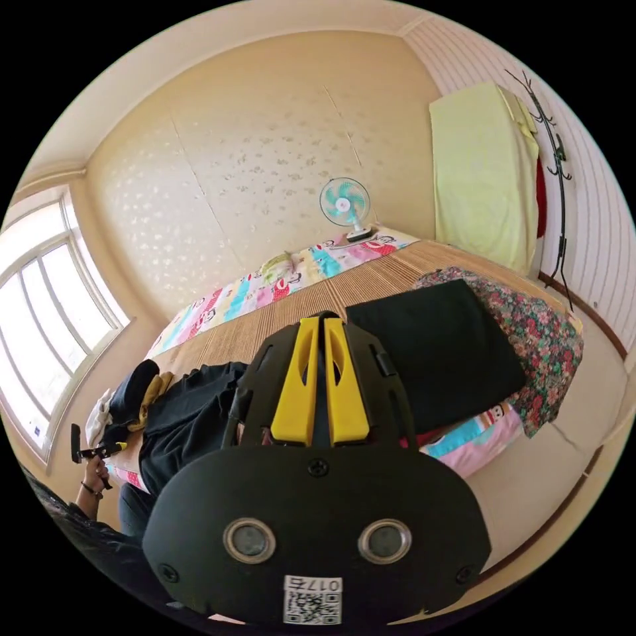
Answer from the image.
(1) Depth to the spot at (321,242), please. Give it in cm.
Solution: 157.8 cm
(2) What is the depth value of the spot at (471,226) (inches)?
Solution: 45.4 in
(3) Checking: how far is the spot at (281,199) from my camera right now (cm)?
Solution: 131.4 cm
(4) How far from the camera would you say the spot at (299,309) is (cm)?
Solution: 86.2 cm
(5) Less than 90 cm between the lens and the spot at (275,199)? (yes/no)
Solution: No
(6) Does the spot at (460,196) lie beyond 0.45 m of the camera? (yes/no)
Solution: Yes
